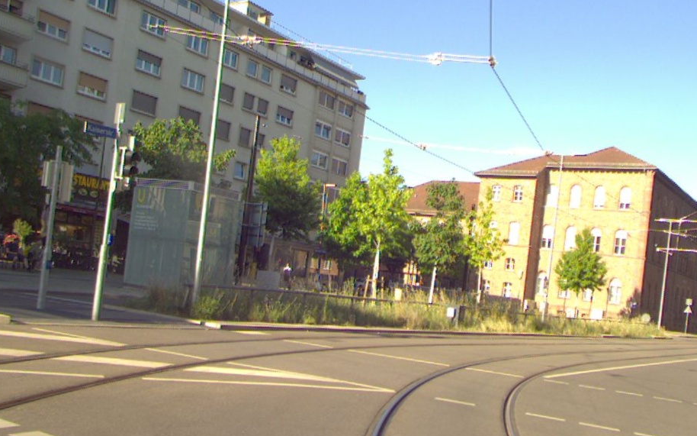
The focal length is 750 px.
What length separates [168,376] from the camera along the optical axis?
33.2 ft

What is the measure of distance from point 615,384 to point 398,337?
26.4 feet

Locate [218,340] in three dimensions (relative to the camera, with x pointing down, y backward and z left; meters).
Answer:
(2.51, -15.91, 2.75)

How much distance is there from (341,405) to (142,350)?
4.76 meters

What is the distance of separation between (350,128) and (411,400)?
2575 inches

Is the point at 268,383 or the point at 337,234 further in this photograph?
the point at 337,234

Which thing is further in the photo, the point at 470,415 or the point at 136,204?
the point at 136,204

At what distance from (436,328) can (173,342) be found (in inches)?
543

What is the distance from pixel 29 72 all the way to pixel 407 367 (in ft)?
133

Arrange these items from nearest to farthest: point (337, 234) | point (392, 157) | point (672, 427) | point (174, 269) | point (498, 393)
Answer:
point (672, 427), point (498, 393), point (392, 157), point (174, 269), point (337, 234)

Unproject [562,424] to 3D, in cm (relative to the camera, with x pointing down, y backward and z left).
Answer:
(266, -986, -287)

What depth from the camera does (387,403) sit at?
9968 millimetres

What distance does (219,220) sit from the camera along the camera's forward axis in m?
31.0

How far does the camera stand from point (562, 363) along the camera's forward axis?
21.2 m

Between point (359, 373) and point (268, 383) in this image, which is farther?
point (359, 373)

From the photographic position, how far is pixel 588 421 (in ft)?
33.8

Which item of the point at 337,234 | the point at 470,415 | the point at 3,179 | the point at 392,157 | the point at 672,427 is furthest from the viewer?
the point at 337,234

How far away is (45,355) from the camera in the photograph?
10595 millimetres

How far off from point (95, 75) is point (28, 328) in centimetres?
4112

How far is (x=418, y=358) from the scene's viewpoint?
17.0 m

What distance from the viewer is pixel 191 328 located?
17436mm

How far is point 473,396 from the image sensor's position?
38.1 ft

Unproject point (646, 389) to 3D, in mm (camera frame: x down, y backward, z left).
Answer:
(3622, -16128, -6545)
